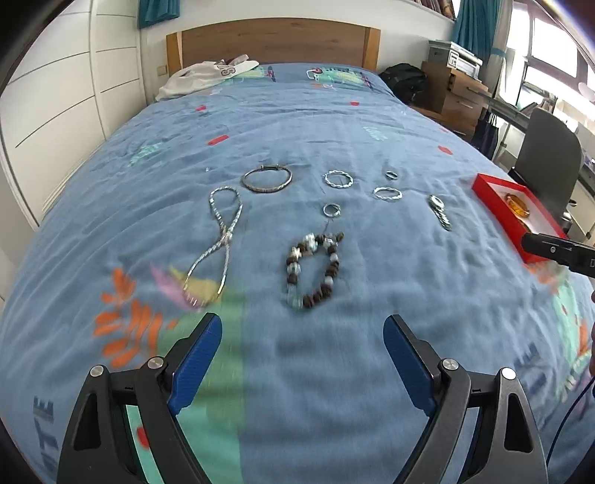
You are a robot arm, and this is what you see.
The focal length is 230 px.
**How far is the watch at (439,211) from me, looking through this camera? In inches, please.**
10.8

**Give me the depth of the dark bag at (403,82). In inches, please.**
46.3

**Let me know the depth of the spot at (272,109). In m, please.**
0.541

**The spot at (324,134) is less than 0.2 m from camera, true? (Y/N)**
N

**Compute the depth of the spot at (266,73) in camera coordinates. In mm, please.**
974

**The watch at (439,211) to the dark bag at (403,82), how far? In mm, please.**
1562

